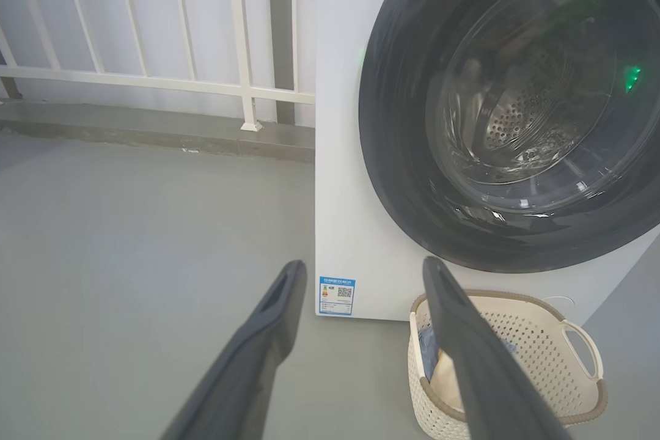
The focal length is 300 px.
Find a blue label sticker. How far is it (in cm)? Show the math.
Location: (337, 288)
Endpoints: (319, 295), (353, 298)
Span in the image = √((353 - 319)² + (298 - 295)²) = 34 px
Real span ≈ 6.2 cm
Depth = focal length × real span / span in the image = 300 × 6.2 / 34 = 54.7 cm
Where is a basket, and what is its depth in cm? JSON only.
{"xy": [527, 322], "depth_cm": 56.0}
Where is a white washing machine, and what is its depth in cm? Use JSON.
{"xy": [532, 120], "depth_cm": 43.6}
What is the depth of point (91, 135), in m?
1.046
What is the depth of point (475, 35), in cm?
34.1
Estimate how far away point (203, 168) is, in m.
1.031
